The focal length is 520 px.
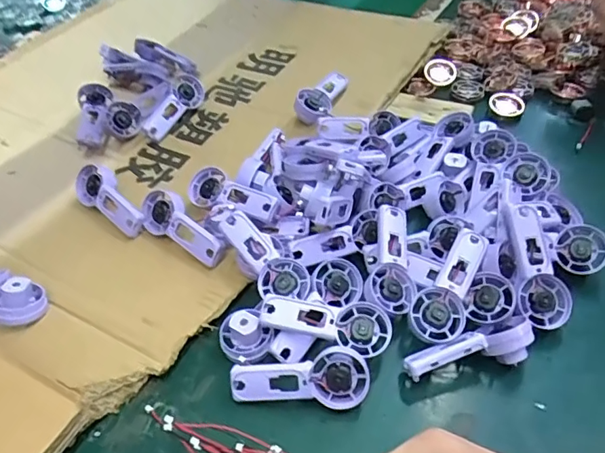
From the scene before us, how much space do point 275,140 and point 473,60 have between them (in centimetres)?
30.5

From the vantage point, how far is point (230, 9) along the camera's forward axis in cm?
76.6

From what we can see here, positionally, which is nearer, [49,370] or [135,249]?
[49,370]

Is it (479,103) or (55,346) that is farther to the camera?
(479,103)

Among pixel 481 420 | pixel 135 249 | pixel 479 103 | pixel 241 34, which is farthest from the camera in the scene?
pixel 241 34

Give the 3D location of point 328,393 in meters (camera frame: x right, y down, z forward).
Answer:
(0.018, 0.114, 0.353)

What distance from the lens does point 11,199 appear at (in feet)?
1.706

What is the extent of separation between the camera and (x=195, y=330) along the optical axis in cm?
39.3

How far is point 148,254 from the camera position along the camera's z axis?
452mm

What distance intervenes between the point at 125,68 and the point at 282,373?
460 mm

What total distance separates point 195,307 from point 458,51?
48.5 cm

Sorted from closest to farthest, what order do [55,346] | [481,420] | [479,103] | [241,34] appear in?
[481,420] → [55,346] → [479,103] → [241,34]

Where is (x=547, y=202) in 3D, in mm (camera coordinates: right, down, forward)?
(207, -20, 437)

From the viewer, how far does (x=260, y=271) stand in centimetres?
40.7

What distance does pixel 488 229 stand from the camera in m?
0.439

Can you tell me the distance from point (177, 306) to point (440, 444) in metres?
0.247

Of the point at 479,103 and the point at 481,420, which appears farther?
the point at 479,103

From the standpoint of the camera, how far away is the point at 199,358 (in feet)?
1.276

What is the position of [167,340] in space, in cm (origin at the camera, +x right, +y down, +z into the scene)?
(-10.2, 8.6, 38.7)

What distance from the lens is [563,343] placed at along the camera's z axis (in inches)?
15.09

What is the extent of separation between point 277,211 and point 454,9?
0.484 metres

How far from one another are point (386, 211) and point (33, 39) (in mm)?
668

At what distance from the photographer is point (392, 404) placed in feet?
1.169
